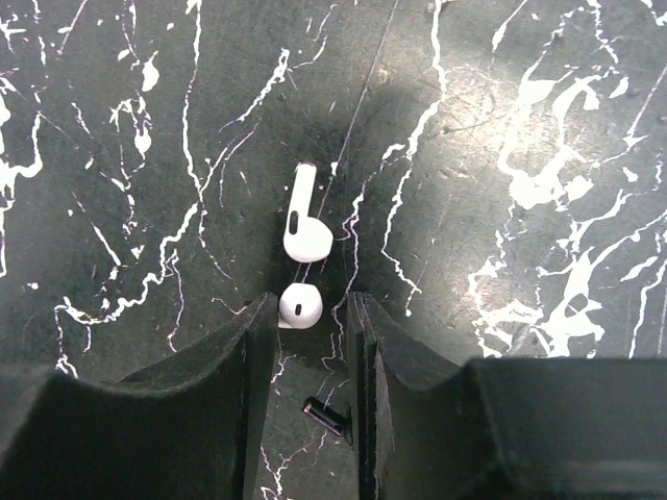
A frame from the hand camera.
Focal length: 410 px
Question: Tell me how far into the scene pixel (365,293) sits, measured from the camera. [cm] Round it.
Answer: Looks like 14 cm.

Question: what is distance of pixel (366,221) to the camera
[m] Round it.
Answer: Approximately 0.14 m.

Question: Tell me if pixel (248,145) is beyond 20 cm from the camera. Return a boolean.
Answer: False

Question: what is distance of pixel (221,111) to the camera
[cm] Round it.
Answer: Depth: 14 cm.

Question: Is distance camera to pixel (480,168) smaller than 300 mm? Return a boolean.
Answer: True

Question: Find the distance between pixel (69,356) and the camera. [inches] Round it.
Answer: Pixel (69,356) sits about 7 in away.

